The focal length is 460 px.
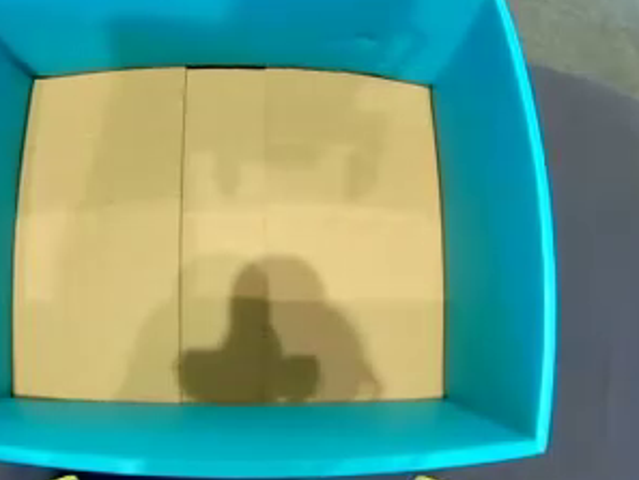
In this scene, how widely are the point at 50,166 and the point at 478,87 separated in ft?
1.11

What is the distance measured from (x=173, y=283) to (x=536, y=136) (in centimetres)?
27.1

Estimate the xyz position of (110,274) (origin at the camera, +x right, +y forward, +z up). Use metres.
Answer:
(-0.159, 0.322, -0.023)

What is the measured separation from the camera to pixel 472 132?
32.0cm

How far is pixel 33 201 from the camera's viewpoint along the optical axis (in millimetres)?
320

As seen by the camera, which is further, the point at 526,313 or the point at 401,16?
the point at 401,16

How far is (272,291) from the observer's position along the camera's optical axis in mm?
340

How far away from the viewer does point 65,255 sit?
0.32 metres

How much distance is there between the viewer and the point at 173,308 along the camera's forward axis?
32.5 centimetres

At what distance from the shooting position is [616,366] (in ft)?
1.28

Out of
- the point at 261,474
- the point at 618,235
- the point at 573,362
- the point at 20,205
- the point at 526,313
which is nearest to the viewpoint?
the point at 261,474

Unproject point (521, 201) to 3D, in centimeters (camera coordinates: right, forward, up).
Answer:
(12.3, 25.8, 2.7)

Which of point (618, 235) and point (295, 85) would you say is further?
point (618, 235)

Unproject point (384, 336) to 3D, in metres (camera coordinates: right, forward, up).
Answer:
(0.051, 0.348, -0.074)

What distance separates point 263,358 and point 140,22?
0.888 ft

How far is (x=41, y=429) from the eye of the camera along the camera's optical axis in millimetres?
212

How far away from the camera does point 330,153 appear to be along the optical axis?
36.6 centimetres

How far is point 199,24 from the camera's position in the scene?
30.6cm

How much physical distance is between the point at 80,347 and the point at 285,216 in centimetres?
18.9

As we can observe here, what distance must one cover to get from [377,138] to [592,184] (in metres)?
0.24

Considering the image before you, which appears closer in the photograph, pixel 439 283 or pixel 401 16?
pixel 401 16

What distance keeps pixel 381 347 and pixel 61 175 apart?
29.4cm

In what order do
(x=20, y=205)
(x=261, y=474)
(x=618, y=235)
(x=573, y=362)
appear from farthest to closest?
1. (x=618, y=235)
2. (x=573, y=362)
3. (x=20, y=205)
4. (x=261, y=474)
